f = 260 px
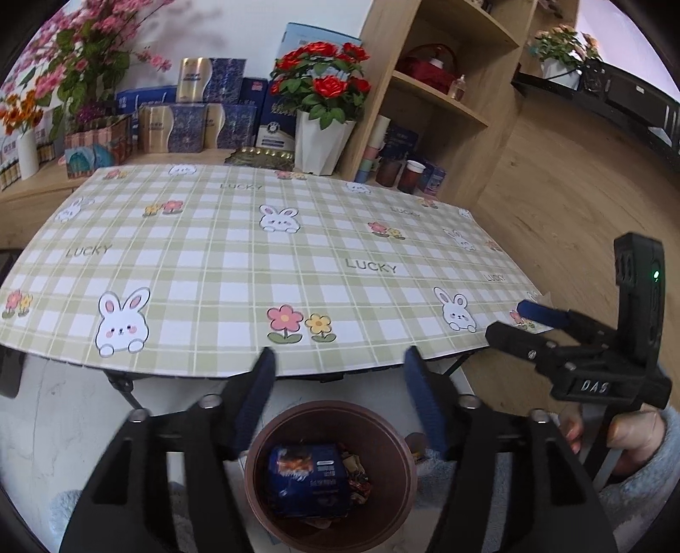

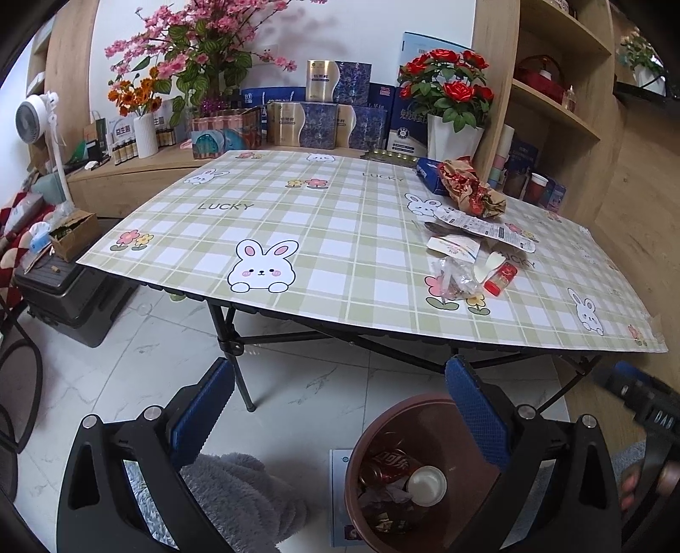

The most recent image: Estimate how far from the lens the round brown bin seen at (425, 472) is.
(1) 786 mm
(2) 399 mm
(2) 399 mm

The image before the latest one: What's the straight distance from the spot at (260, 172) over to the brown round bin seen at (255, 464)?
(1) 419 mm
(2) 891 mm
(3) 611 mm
(3) 611 mm

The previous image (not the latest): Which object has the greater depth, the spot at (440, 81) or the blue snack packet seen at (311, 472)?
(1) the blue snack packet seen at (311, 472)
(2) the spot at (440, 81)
(2) the spot at (440, 81)

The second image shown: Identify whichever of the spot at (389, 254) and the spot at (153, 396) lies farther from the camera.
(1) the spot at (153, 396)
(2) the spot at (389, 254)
(1) the spot at (153, 396)

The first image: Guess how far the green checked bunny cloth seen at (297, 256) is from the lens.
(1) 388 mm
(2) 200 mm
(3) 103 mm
(1) 388 mm

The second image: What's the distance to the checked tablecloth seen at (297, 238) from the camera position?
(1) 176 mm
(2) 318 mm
(2) 318 mm

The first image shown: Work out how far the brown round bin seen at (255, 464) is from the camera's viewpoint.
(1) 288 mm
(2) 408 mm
(1) 288 mm

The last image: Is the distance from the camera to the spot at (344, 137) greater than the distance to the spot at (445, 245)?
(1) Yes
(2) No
(1) Yes

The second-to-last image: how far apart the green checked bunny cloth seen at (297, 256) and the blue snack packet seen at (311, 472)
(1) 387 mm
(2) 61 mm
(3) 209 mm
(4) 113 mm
(1) 387 mm

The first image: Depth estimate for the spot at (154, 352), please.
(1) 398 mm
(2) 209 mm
(2) 209 mm

